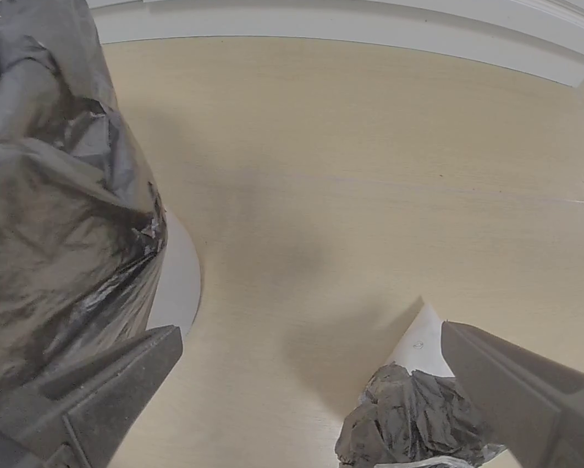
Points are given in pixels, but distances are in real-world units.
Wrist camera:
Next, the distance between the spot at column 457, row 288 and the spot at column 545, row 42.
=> About 0.421 m, straight-line.
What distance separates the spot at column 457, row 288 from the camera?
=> About 0.265 m.
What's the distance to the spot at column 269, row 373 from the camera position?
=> 0.251 m or so.
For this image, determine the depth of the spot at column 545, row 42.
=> About 0.285 m from the camera.
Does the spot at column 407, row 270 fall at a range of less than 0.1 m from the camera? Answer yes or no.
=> No
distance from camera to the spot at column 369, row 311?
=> Looks like 0.264 m.
